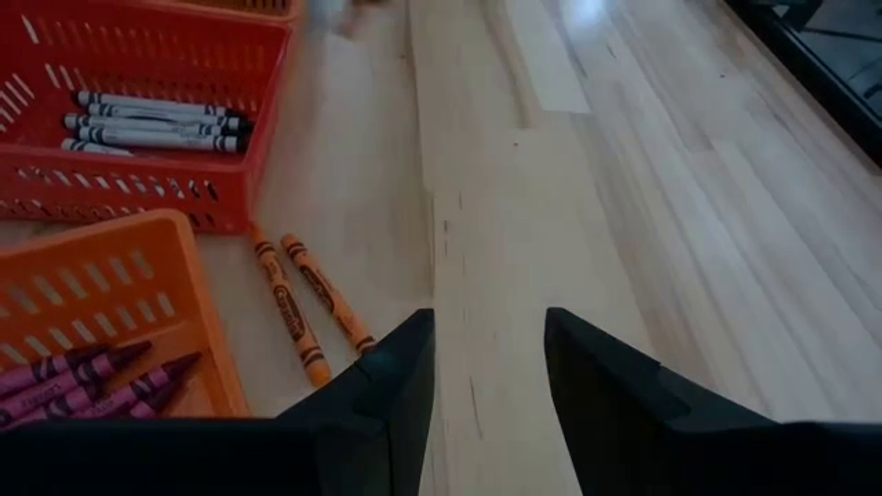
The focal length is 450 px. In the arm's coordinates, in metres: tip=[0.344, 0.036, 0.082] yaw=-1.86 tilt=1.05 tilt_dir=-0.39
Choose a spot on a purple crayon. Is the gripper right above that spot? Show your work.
Purple crayon: at (152, 380)
Where the gripper would land: (429, 439)
Error right in the picture: about -0.108 m
Error up in the picture: about 0.013 m
Picture right, in the arm's axes = (cos(yaw), sin(yaw)) = (cos(-1.86), sin(-1.86)) = (-0.285, -0.958)
Picture up, in the arm's axes = (-sin(yaw), cos(yaw)) = (0.958, -0.285)
Move = error right * picture right + error up * picture up = -0.108 * (-0.285, -0.958) + 0.013 * (0.958, -0.285) = (0.043, 0.100) m
Target = tip + move = (0.344, 0.036) + (0.043, 0.100) = (0.387, 0.136) m
Length of the move = sqrt(0.043^2 + 0.100^2) = 0.109 m
Lined up (within 0.02 m)? 0.109 >= 0.02, so no
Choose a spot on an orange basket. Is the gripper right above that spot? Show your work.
Orange basket: at (102, 281)
Where the gripper would land: (429, 439)
Error right in the picture: about -0.126 m
Error up in the picture: about 0.037 m
Picture right, in the arm's axes = (cos(yaw), sin(yaw)) = (cos(-1.86), sin(-1.86)) = (-0.285, -0.958)
Picture up, in the arm's axes = (-sin(yaw), cos(yaw)) = (0.958, -0.285)
Move = error right * picture right + error up * picture up = -0.126 * (-0.285, -0.958) + 0.037 * (0.958, -0.285) = (0.071, 0.110) m
Target = tip + move = (0.344, 0.036) + (0.071, 0.110) = (0.415, 0.146) m
Length of the move = sqrt(0.071^2 + 0.110^2) = 0.131 m
Lined up (within 0.02 m)? 0.131 >= 0.02, so no
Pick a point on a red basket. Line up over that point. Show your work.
Red basket: at (112, 47)
Where the gripper would land: (429, 439)
Error right in the picture: about -0.183 m
Error up in the picture: about 0.180 m
Picture right, in the arm's axes = (cos(yaw), sin(yaw)) = (cos(-1.86), sin(-1.86)) = (-0.285, -0.958)
Picture up, in the arm's axes = (-sin(yaw), cos(yaw)) = (0.958, -0.285)
Move = error right * picture right + error up * picture up = -0.183 * (-0.285, -0.958) + 0.180 * (0.958, -0.285) = (0.225, 0.124) m
Target = tip + move = (0.344, 0.036) + (0.225, 0.124) = (0.569, 0.160) m
Length of the move = sqrt(0.225^2 + 0.124^2) = 0.257 m
Already lined up (within 0.02 m)? 0.257 >= 0.02, so no
